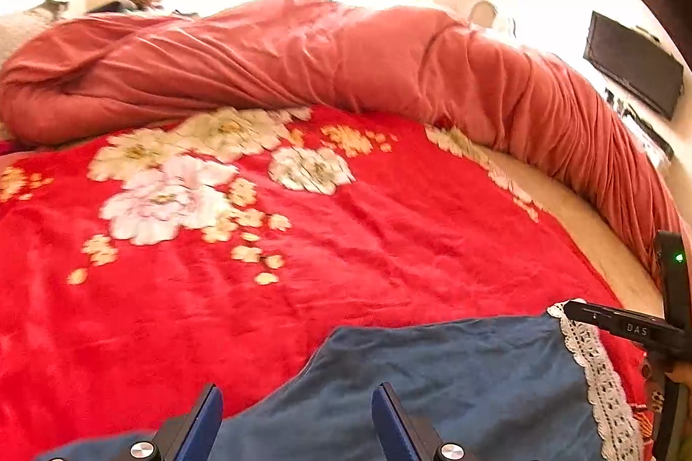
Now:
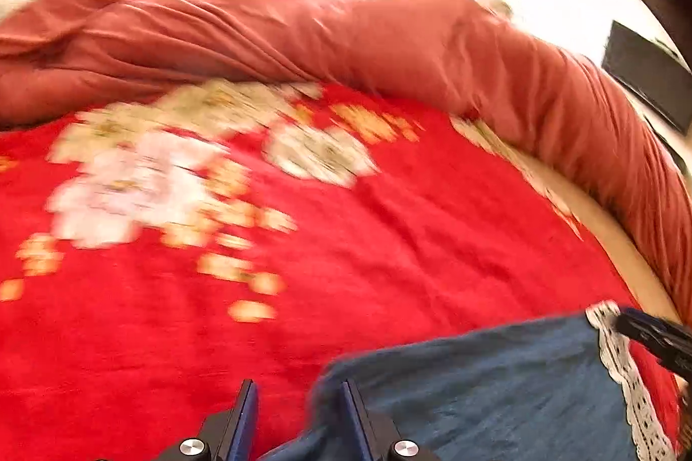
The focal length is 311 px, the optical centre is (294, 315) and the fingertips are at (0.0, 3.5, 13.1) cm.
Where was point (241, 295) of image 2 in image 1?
[259, 270]
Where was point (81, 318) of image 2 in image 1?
[147, 291]
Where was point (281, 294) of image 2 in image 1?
[286, 269]
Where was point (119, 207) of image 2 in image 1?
[164, 215]
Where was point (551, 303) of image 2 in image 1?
[497, 273]
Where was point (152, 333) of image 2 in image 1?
[201, 298]
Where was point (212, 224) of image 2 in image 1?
[236, 226]
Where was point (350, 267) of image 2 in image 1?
[333, 251]
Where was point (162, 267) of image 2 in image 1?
[203, 255]
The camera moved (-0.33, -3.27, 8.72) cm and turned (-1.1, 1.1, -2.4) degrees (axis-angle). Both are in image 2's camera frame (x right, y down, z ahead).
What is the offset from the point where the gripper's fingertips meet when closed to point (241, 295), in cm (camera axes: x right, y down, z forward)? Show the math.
In image 1: (259, 270)
Lens distortion: small
Without the rotation = (259, 270) rotated by (1.1, -1.1, 2.4) degrees = (255, 262)
Parallax in y = 262 - 295 = -33 px
Pixels from centre = 262 - 315 = -53 px
Depth = (focal length · move down - pixels from centre · move ahead) / parallax = (311 · (-3.27) - (-53) · 8.72) / (-33) = (-1016.97 - (-462.16)) / (-33) = -554.81 / (-33) = 16.8 cm
Right of the camera = (x - centre x) · depth / focal length = (241 - 294) · 16.8 / 311 = -2.9 cm
Down from the camera = (y - centre y) · depth / focal length = (295 - 315) · 16.8 / 311 = -1.1 cm
Offset = (right, down, depth) - fingertips = (-2.9, -1.1, 16.8) - (0.0, 3.5, 13.1) = (-2.9, -4.6, 3.7) cm
Between the fingers? no
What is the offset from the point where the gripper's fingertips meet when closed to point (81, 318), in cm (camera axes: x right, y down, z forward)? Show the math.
In image 1: (147, 291)
Lens distortion: too large to triangulate
Estimated depth ≈ 15.1 cm
Right of the camera ≈ -12.5 cm
Down from the camera ≈ 0.2 cm
Offset = (right, down, depth) - fingertips = (-12.5, 0.2, 15.1) - (0.0, 3.5, 13.1) = (-12.5, -3.3, 2.0) cm
Between the fingers? no
